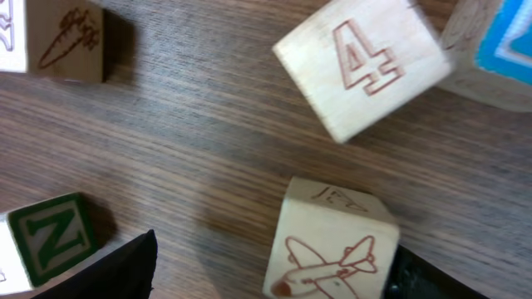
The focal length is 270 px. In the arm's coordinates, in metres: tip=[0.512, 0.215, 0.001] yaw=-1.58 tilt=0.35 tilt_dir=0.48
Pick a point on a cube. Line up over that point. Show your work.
Cube: at (337, 235)
Where the gripper would land: (267, 234)
Offset right in the image ≈ 0.023 m
Offset up in the image ≈ 0.015 m
Image right, in the arm's axes = (cos(yaw), sin(yaw)) = (cos(-1.58), sin(-1.58)) = (-0.009, -1.000)
Image up, in the arm's axes = (-sin(yaw), cos(yaw)) = (1.000, -0.009)
Move = offset right · image right + offset up · image up = 0.023 · (-0.009, -1.000) + 0.015 · (1.000, -0.009) = (0.015, -0.023) m
New position = tip + move = (0.512, 0.215) + (0.015, -0.023) = (0.527, 0.192) m
Distance to move = √(0.015² + (-0.023)²) = 0.027 m
Lined up already (within 0.02 m)? 0.027 ≥ 0.02, so no
